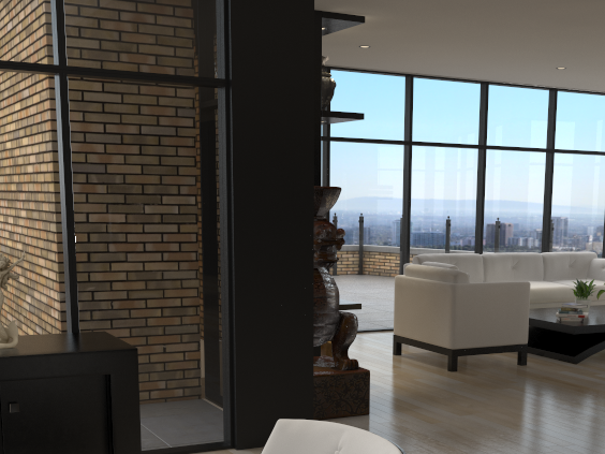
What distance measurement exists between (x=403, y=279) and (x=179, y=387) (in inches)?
144

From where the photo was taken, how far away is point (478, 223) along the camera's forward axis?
35.8 feet

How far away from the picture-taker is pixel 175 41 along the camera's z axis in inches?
208

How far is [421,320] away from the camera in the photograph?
8326mm

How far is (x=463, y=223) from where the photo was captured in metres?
10.9

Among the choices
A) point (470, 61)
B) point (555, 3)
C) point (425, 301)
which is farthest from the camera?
point (470, 61)

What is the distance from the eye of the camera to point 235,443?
17.7 ft

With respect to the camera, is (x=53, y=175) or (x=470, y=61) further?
(x=470, y=61)

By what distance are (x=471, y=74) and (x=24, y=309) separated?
653 centimetres

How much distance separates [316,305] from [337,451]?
10.1ft

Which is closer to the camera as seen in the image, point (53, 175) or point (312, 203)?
point (53, 175)

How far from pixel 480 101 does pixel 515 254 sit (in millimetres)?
1755

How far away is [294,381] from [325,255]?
101 centimetres

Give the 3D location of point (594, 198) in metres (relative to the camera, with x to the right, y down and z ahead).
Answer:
(3.60, -0.38, 11.65)

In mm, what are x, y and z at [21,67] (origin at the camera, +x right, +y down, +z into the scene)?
(-1339, -746, 4915)

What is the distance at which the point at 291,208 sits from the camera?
18.0 ft

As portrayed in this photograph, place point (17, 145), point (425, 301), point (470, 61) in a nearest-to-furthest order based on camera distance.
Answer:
point (17, 145) < point (425, 301) < point (470, 61)

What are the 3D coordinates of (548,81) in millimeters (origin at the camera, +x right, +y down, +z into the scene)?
(2713, -1598, 10638)

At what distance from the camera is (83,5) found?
509 cm

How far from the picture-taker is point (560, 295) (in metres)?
10.3

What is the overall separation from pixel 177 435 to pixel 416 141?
5.96 m

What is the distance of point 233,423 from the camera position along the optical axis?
5.41m

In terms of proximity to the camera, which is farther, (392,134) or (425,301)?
(392,134)
